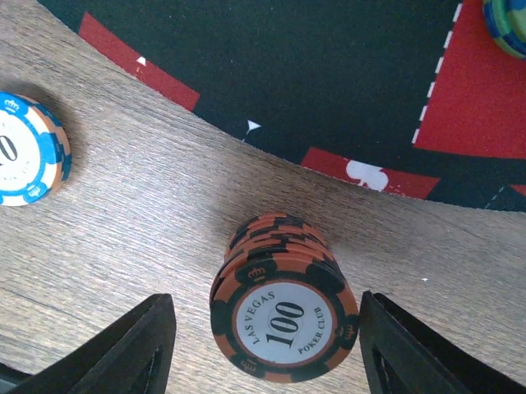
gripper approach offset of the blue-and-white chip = 3 centimetres.
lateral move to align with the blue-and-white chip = 8 centimetres left.
